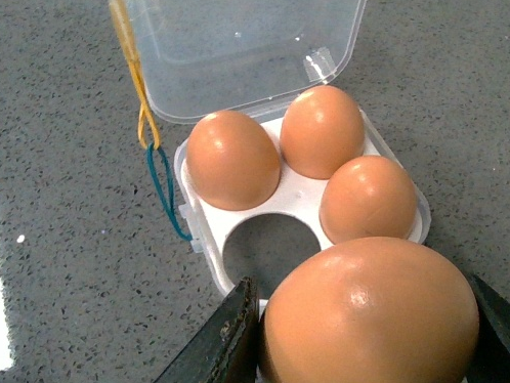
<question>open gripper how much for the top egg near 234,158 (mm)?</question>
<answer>around 41 mm</answer>
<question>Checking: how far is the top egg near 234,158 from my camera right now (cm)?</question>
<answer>around 17.0 cm</answer>
